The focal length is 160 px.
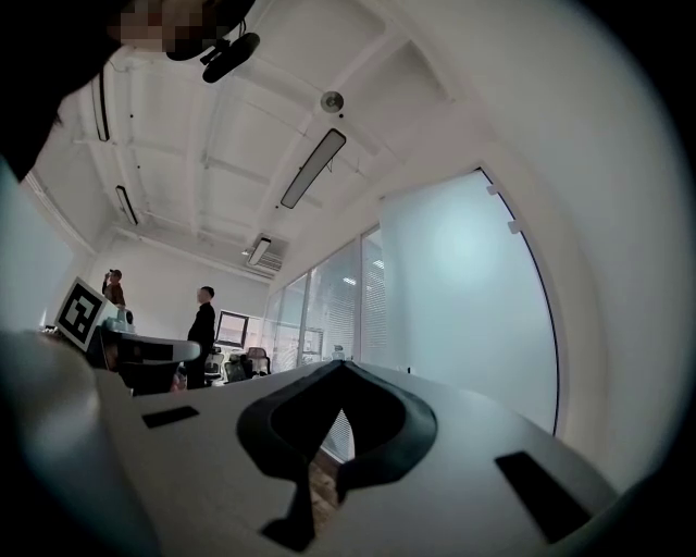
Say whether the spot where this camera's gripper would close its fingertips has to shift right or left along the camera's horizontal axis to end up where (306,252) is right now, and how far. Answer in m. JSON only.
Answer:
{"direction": "left", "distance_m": 0.778}

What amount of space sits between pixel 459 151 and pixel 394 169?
2.579ft

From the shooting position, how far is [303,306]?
245.3cm

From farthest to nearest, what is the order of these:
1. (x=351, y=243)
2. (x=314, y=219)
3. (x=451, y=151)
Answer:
(x=314, y=219) → (x=351, y=243) → (x=451, y=151)

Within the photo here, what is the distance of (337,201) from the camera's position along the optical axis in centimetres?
259.8

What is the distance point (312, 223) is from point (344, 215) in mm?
1199

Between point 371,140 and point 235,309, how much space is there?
4.864 metres

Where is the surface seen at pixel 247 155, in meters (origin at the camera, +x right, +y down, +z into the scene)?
(-1.539, -1.892, 1.940)

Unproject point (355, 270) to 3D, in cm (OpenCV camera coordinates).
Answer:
(7.6, -8.5, 173.4)

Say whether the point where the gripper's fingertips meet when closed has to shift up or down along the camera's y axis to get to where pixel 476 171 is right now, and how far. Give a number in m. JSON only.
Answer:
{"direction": "up", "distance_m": 0.874}

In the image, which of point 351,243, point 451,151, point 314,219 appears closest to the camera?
point 451,151

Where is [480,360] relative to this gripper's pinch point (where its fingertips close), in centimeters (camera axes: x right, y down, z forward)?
(73.2, 39.8, 59.7)

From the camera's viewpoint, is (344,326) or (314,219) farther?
(314,219)

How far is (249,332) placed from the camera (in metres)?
4.180

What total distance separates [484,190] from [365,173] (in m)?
1.709

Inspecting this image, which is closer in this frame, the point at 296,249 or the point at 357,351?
the point at 357,351

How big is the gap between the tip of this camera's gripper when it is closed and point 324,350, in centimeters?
183.1

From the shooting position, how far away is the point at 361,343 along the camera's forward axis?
4.541 feet

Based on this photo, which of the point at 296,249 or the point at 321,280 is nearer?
the point at 321,280

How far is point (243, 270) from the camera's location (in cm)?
404.3

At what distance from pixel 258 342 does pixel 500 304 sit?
504.8cm

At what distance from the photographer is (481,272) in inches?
32.86

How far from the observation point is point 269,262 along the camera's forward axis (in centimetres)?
410.2

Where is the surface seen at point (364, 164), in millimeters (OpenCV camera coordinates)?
(262, -1761, 2249)

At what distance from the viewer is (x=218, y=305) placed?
369.0 centimetres

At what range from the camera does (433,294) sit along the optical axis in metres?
1.049

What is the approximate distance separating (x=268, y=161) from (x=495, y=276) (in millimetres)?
3069
